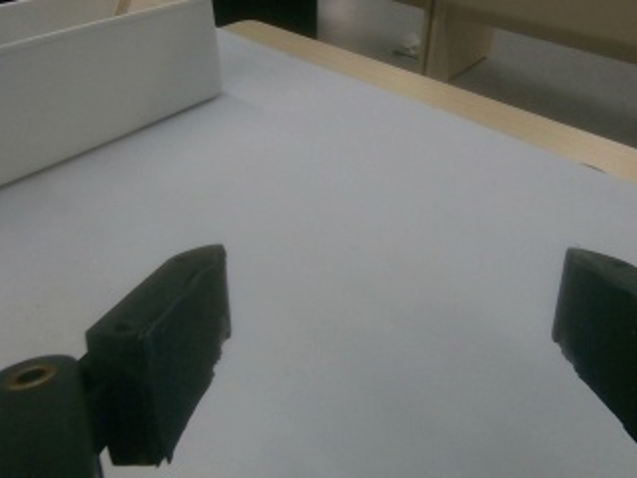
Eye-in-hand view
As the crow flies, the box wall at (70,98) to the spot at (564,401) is 38.8 centimetres.
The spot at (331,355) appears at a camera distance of 23.0 centimetres.
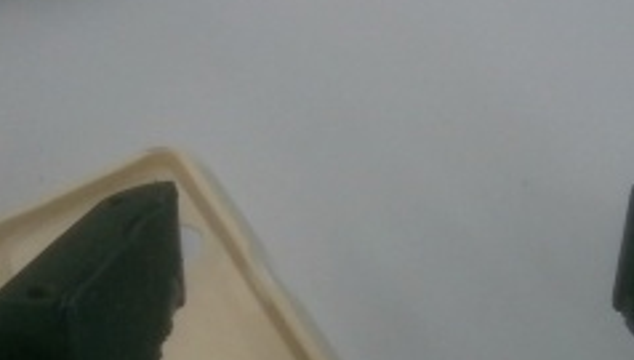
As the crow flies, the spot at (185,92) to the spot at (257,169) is 5.5 centimetres.
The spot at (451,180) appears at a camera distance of 23.0 centimetres.
